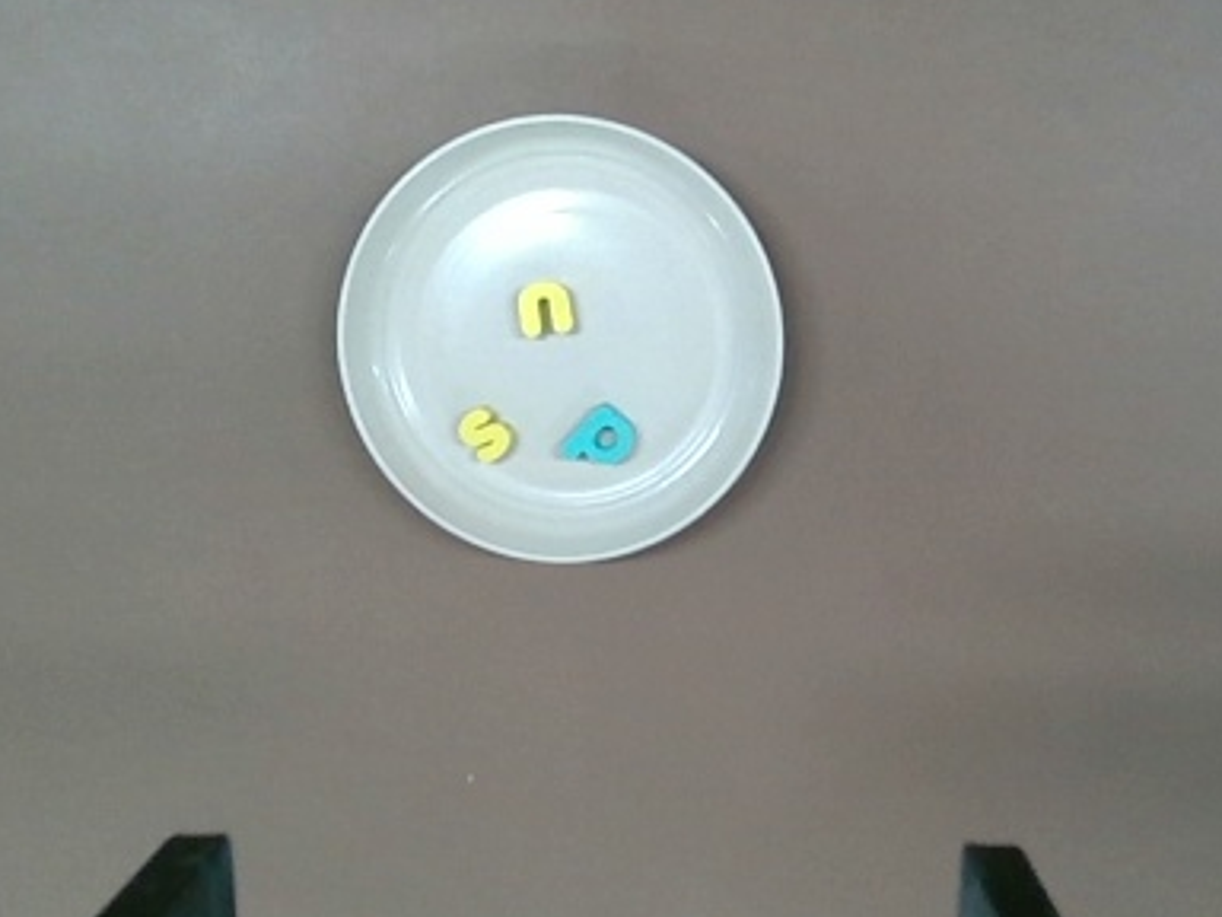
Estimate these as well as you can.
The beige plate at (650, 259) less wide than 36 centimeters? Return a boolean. True
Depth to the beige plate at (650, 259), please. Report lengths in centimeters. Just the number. 56
